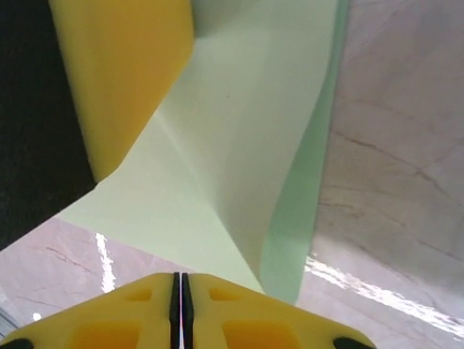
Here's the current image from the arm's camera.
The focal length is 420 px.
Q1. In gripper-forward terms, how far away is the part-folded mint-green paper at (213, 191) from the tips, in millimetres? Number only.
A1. 28

